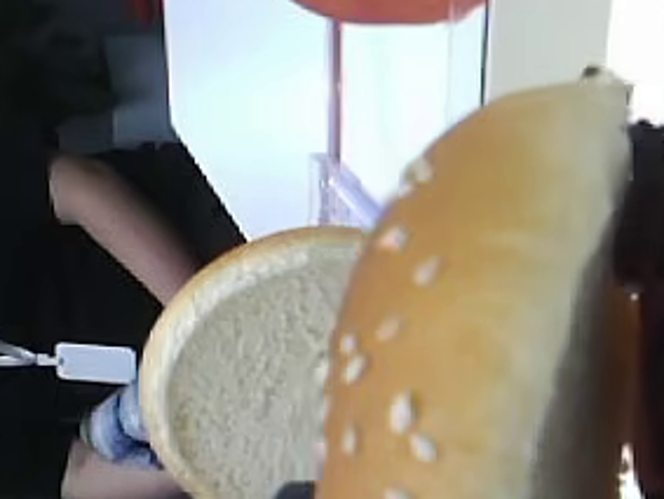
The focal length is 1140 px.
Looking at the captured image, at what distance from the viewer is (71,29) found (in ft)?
11.033

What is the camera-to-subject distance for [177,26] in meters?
0.717

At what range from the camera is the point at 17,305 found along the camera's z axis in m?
1.607

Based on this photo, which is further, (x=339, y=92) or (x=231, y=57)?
(x=231, y=57)

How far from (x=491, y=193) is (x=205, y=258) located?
4.802 ft

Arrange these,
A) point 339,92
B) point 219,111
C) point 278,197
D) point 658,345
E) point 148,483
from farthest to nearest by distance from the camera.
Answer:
point 148,483 → point 219,111 → point 278,197 → point 339,92 → point 658,345

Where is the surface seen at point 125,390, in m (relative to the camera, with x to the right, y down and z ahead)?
(-0.288, 0.197, 1.626)

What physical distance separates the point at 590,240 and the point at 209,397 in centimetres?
21.6

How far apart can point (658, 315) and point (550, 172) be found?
6.2cm

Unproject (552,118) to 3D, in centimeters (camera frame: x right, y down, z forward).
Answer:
(2.0, -1.2, 10.2)

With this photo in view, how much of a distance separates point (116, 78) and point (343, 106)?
10.124 feet

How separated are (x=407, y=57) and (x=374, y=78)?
31mm

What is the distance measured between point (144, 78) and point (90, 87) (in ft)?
0.512

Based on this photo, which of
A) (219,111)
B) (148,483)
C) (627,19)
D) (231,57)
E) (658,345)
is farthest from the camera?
(148,483)

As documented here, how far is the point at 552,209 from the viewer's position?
0.310ft

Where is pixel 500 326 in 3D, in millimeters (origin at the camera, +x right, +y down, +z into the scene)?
(13, 6, 89)

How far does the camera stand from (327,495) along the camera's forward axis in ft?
0.311

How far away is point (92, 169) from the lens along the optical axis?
1564 mm

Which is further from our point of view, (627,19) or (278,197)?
(278,197)

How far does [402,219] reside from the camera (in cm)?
10.2

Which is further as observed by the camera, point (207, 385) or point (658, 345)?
point (207, 385)

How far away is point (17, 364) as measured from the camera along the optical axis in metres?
1.634

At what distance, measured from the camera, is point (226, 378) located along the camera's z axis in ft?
0.981
